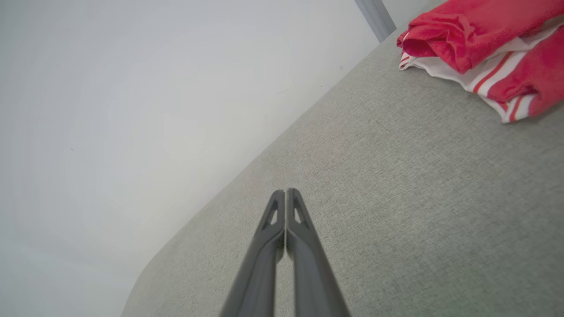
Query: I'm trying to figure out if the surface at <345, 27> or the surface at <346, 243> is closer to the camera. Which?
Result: The surface at <346, 243>.
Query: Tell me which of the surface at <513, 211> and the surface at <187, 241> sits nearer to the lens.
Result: The surface at <513, 211>.
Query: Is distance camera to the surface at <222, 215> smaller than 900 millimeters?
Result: Yes.
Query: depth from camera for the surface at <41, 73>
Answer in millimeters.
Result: 349 millimeters.
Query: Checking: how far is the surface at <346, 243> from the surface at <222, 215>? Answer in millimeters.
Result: 256 millimeters.
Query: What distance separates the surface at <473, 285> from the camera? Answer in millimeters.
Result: 117 millimeters.
